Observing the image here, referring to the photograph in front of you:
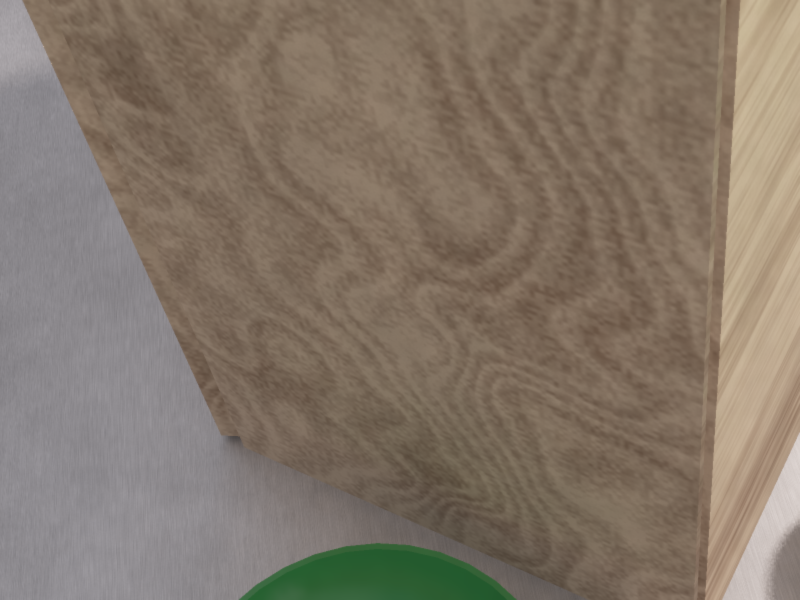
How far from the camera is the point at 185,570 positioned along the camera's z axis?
0.68 meters

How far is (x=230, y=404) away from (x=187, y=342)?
0.149 feet

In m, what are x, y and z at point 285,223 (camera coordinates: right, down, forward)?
(-0.043, -0.029, 0.523)

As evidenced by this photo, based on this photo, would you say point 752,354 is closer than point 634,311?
No

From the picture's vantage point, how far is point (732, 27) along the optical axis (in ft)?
1.12

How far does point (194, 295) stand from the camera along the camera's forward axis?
2.011ft

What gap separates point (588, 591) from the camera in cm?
63.4

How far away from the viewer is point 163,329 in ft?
2.56

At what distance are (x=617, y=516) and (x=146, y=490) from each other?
26.7cm

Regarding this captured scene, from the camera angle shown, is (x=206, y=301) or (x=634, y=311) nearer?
(x=634, y=311)

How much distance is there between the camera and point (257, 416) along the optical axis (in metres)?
0.68

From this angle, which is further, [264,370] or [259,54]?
[264,370]

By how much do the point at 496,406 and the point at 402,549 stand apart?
0.380 ft

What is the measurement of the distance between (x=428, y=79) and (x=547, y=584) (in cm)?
31.5

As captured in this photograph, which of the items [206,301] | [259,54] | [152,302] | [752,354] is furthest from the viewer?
[152,302]

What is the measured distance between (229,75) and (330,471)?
0.896ft

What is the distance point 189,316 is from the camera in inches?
24.91

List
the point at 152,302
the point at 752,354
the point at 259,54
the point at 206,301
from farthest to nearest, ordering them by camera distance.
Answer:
the point at 152,302
the point at 206,301
the point at 752,354
the point at 259,54

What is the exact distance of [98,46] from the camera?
0.50 meters

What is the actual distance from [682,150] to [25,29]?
0.69 metres

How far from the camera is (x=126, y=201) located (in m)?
0.58

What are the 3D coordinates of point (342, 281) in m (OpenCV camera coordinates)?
(-0.022, -0.007, 0.534)

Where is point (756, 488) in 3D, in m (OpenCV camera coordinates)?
(0.158, 0.084, 0.614)
